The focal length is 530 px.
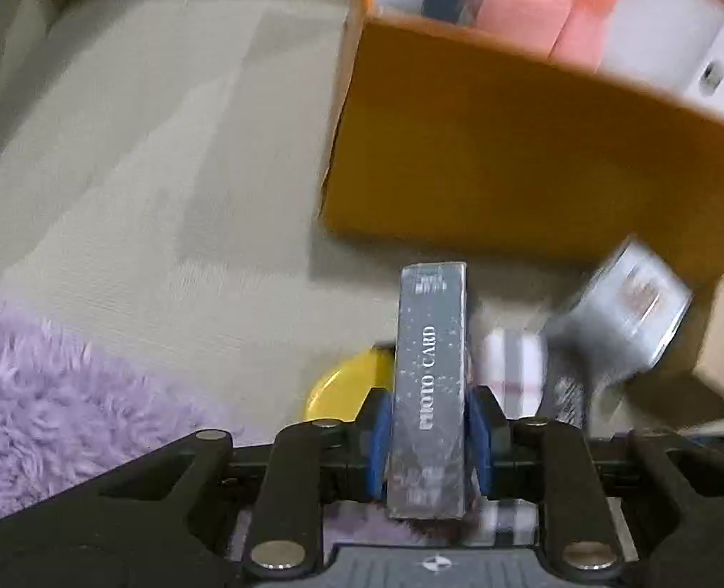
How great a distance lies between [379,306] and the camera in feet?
0.78

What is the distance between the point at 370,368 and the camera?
0.687 ft

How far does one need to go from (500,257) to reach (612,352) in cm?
7.5

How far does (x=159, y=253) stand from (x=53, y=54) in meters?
0.19

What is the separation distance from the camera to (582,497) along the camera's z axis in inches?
2.80

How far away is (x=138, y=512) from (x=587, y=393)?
0.677 feet

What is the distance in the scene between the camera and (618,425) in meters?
0.24

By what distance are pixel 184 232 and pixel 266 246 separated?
0.04 m

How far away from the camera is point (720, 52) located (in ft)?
1.05

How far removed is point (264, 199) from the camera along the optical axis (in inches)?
9.93

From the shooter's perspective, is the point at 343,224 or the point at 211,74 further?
the point at 211,74

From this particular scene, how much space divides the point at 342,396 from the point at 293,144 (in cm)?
14.0

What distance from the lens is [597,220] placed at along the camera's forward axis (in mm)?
229

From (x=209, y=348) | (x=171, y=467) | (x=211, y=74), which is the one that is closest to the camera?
(x=171, y=467)

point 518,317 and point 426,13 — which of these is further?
point 426,13

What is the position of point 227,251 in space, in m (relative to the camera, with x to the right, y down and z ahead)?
(-0.062, -0.019, 0.236)

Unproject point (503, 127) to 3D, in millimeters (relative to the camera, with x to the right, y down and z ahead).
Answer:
(51, -61, 183)

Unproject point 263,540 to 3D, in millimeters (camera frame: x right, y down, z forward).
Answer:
(-14, 34, 67)

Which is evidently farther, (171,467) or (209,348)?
(209,348)

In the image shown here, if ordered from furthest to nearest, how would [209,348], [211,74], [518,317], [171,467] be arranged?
[211,74]
[518,317]
[209,348]
[171,467]

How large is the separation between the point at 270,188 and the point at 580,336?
164 millimetres

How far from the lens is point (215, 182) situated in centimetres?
25.1

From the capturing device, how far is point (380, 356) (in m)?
0.21
